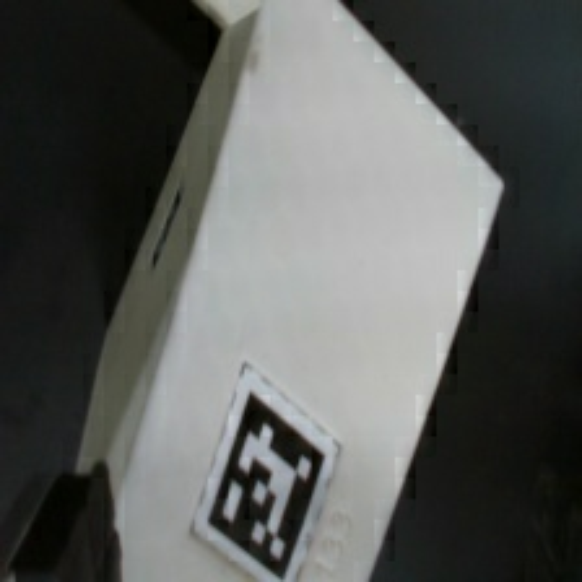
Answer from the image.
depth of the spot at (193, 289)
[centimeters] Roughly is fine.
9 centimeters
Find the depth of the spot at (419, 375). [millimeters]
95 millimeters
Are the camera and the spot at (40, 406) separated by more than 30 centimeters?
No
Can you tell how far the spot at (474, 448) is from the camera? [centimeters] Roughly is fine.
34 centimeters
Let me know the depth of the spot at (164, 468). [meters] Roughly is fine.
0.09 meters
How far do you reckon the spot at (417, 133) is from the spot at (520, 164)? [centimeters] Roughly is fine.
27 centimeters
